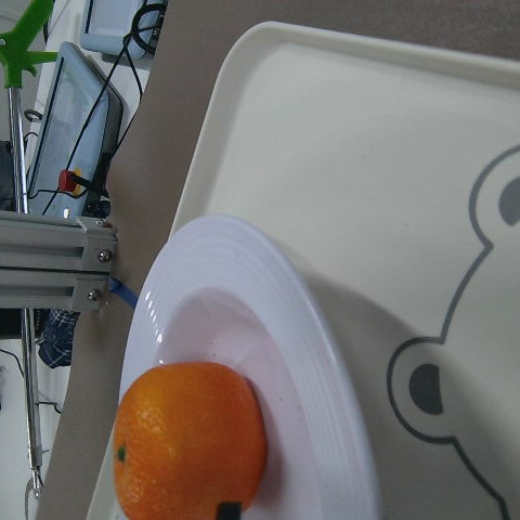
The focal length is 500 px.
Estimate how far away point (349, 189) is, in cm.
20.7
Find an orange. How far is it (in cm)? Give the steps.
Location: (191, 438)
Opposite edges: (114, 440), (265, 440)
Size in pixels = 265 − 114 = 151 px
True size ≈ 5.7 cm
Distance from the camera = focal length × true size / size in pixels = 500 × 5.7 / 151 = 18.9 cm
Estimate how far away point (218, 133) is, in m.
0.27
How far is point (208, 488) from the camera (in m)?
0.18
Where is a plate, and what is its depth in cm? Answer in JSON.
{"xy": [224, 300], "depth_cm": 20.8}
